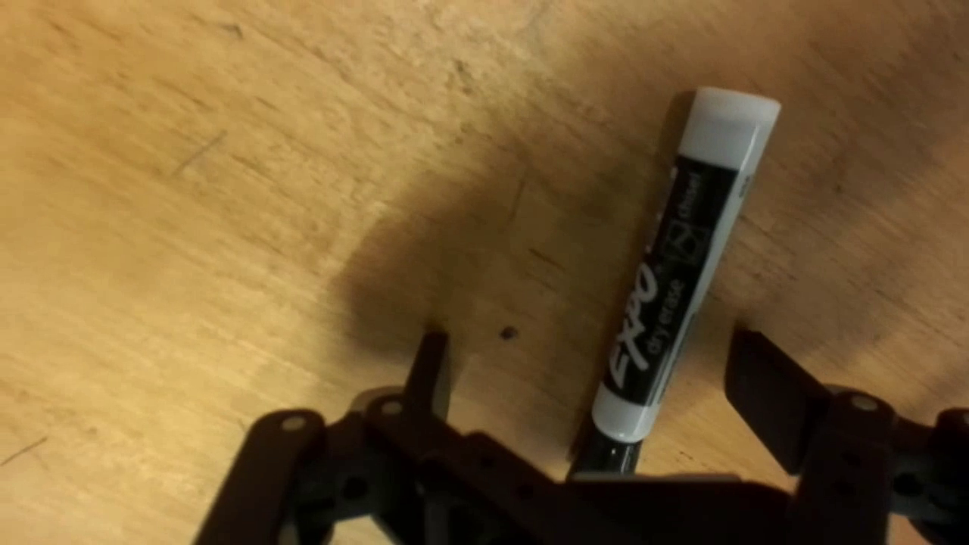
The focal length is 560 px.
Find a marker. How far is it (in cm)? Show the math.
Pixel: (731, 118)
Opposite edges: (637, 274), (703, 298)
Size in pixels = sqrt((703 - 637)**2 + (298 - 274)**2) = 70 px
Physical size ~ 1.6 cm
Distance from the camera = focal length * physical size / size in pixels = 560 * 1.6 / 70 = 12.8 cm
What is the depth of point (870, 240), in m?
0.15
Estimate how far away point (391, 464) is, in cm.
10.9
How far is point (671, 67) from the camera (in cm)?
13.2
